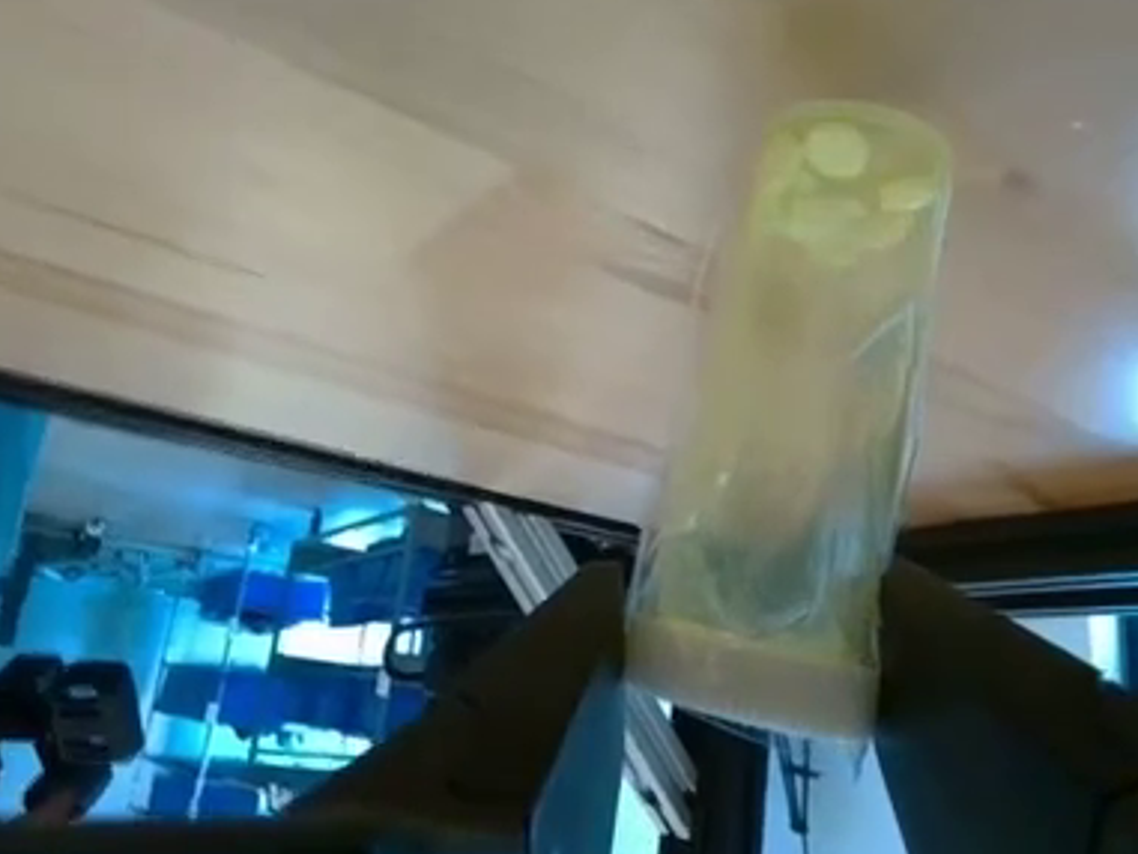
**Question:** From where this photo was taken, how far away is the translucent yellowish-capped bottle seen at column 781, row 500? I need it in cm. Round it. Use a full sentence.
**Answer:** The range from the camera to the translucent yellowish-capped bottle seen at column 781, row 500 is 10 cm.

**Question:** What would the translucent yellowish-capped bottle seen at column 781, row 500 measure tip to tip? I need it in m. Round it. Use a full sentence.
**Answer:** The estimate for the length of the translucent yellowish-capped bottle seen at column 781, row 500 is 0.07 m.

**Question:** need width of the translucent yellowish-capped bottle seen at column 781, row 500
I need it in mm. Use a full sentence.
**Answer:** The translucent yellowish-capped bottle seen at column 781, row 500 has a width of 25 mm.

